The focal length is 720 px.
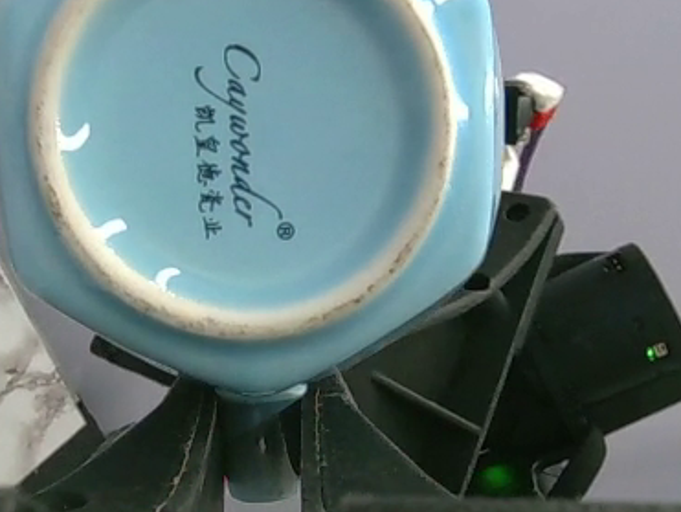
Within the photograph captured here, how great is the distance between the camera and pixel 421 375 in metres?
0.211

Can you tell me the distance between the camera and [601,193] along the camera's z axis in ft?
2.053

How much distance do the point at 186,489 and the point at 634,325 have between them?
247 millimetres

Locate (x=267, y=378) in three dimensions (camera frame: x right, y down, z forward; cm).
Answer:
(-0.9, 1.4, 8.3)

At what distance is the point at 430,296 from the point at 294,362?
0.67 inches

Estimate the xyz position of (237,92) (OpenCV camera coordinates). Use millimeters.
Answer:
(-11, -17, 75)

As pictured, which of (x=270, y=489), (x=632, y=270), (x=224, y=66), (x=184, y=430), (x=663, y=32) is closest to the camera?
(x=224, y=66)

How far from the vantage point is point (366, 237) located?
0.078m

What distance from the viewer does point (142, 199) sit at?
0.077m

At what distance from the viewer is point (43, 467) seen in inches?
23.82

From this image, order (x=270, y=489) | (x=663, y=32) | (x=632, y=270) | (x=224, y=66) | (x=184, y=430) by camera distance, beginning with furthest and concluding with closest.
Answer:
(x=663, y=32) → (x=632, y=270) → (x=270, y=489) → (x=184, y=430) → (x=224, y=66)

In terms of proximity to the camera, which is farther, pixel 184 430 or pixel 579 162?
pixel 579 162

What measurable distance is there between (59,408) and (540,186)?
48.2 cm

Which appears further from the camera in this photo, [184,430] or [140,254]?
[184,430]

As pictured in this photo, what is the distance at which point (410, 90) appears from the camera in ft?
0.248

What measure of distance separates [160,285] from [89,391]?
717 mm

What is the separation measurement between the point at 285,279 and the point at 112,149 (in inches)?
0.91

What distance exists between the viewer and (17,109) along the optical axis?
76 millimetres

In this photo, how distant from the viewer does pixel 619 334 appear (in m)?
0.289

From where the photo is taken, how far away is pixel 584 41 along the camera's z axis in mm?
600

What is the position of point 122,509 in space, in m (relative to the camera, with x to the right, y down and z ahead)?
(-0.022, 0.025, 0.070)

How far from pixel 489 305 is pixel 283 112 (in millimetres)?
160

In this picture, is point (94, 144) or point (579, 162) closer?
point (94, 144)
